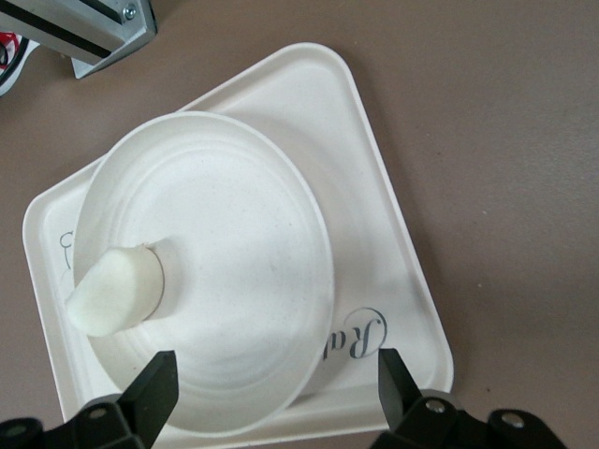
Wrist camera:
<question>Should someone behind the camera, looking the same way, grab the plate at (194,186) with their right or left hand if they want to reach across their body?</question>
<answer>Right</answer>
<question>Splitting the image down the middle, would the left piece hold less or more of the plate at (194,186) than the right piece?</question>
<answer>More</answer>
